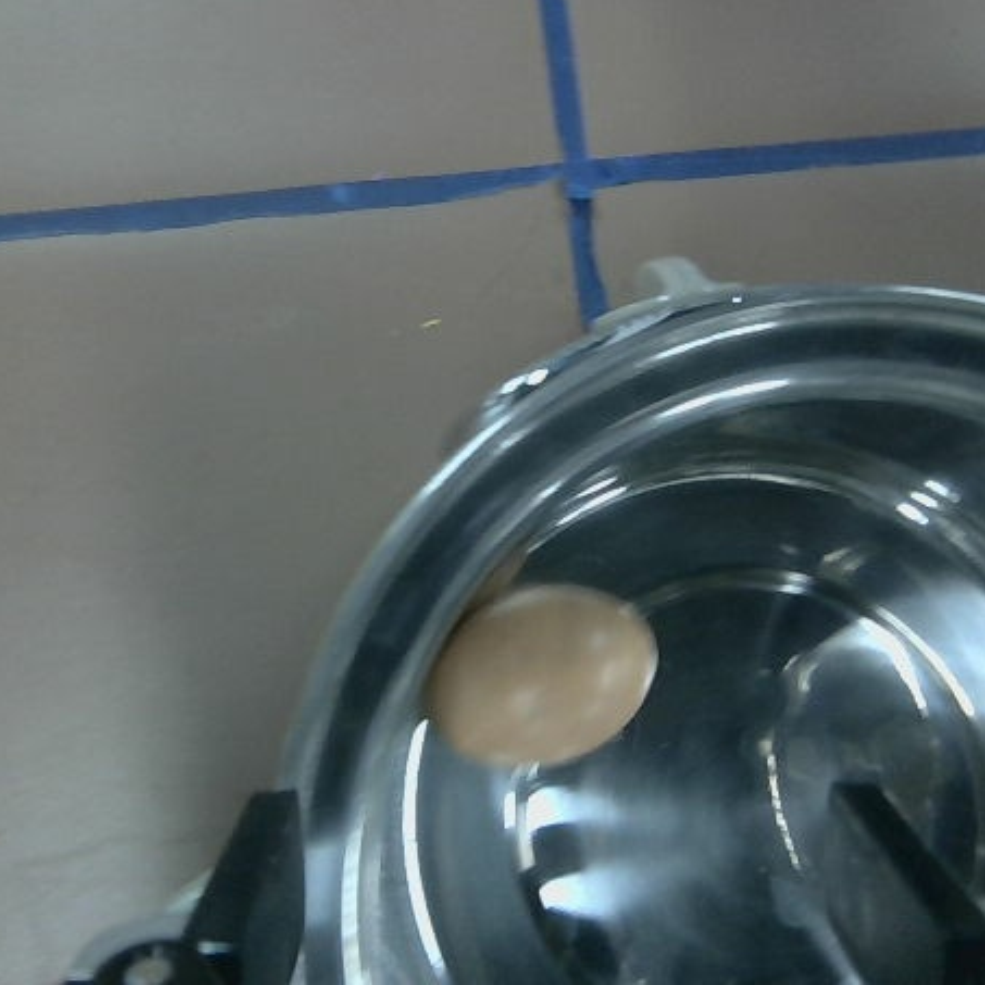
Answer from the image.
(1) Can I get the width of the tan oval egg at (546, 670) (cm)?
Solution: Around 5.2 cm.
